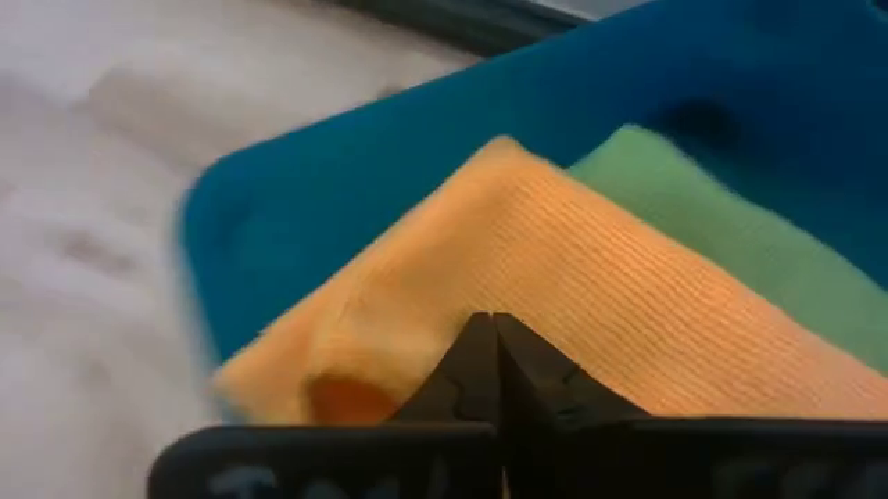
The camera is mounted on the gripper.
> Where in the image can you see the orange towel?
<557, 277>
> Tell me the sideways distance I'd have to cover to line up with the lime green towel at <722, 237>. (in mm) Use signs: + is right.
62
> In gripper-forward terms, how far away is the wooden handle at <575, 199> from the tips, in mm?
Wooden handle not found.
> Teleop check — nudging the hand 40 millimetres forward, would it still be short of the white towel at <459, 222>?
Not found.
